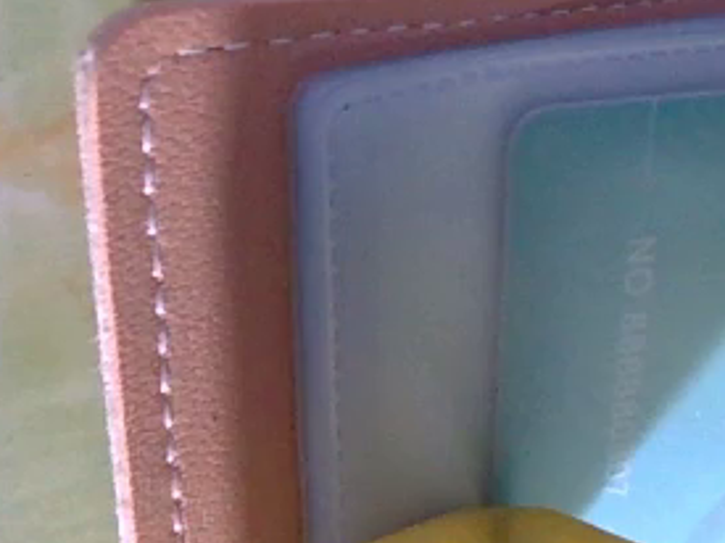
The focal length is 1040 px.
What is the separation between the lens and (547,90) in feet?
0.26

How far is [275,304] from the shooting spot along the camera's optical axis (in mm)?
79

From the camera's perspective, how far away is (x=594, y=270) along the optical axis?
0.277 ft

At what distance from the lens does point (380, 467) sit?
0.09 m

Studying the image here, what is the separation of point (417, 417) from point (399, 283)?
12 mm

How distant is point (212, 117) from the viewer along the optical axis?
0.07 m

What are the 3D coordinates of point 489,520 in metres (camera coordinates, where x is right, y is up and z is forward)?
(0.011, -0.021, 0.088)

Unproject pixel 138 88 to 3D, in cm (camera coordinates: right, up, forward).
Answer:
(-1.5, 1.2, 6.9)

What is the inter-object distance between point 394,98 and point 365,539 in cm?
3.7

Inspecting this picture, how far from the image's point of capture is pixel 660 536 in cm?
10.0

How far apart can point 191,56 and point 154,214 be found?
0.01 meters

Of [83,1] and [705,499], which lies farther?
[705,499]

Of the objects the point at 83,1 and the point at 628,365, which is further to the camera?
the point at 628,365

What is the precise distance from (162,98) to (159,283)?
0.01 meters

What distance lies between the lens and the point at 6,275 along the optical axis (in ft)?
0.24

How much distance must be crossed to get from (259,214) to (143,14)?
0.02 meters

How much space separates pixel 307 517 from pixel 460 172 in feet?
0.10

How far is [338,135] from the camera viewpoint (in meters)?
0.07

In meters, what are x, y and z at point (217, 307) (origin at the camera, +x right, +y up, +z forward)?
(-0.010, -0.002, 0.077)

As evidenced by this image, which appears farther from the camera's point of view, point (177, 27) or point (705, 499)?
point (705, 499)

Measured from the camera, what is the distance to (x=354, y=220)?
7.5cm
